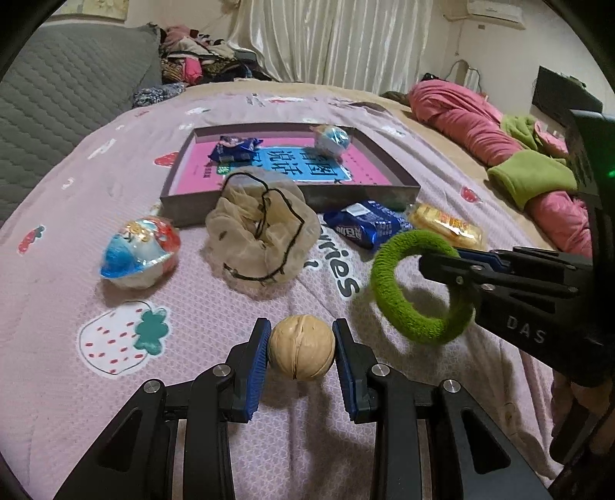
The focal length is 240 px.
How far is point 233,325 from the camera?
0.148 metres

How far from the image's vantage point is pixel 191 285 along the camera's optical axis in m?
0.167

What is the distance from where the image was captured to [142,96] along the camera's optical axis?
73.2cm

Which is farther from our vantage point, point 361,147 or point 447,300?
point 361,147

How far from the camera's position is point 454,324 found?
112 mm

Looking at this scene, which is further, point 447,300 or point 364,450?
point 447,300

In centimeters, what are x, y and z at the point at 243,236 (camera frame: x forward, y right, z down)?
(17.5, -4.5, -2.0)

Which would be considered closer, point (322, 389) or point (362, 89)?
point (322, 389)

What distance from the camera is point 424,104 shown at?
700mm

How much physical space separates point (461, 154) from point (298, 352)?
80.0cm

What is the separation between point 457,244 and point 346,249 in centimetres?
12.2

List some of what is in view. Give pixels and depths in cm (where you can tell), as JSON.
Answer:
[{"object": "bedspread", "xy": [200, 319], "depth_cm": 14.8}, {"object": "beige mesh scrunchie", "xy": [260, 227]}, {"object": "walnut", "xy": [301, 347], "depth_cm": 9.7}, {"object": "wrapped round toy", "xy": [140, 252], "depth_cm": 13.4}, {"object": "shallow grey box", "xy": [359, 194], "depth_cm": 25.1}]

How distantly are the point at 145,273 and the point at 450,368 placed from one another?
223 millimetres

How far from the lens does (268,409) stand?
0.112m

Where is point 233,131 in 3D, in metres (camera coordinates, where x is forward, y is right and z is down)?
(0.361, -0.124, -0.232)

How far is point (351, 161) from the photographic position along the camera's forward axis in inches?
13.79

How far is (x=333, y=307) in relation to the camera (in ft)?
0.545

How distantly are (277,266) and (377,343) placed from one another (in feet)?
0.281
